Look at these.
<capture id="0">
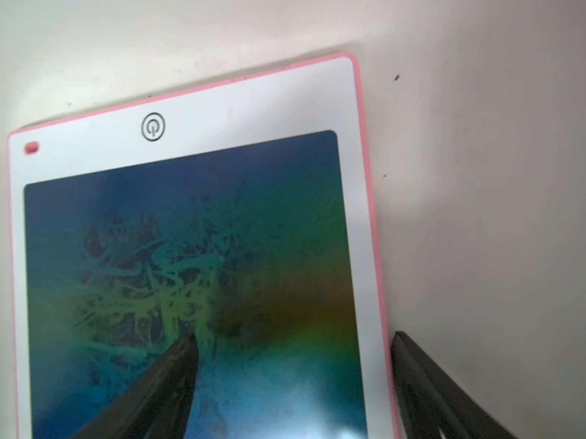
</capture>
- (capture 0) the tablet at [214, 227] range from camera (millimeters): 105
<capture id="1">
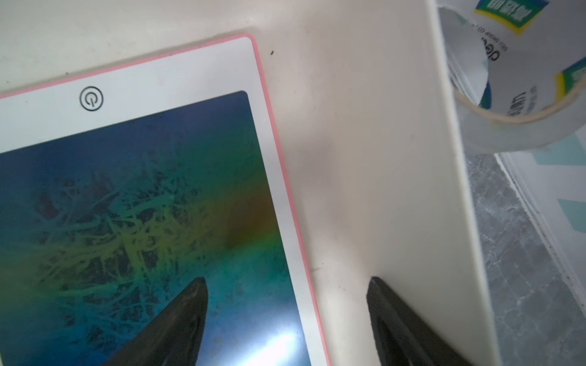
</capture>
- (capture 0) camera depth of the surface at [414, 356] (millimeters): 81
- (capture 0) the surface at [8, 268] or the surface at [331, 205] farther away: surface at [8, 268]
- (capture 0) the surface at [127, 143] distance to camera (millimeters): 111
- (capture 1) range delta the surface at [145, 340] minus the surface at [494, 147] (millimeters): -29
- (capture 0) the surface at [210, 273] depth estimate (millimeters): 107
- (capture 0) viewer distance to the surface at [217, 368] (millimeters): 107
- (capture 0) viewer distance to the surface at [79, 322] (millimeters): 118
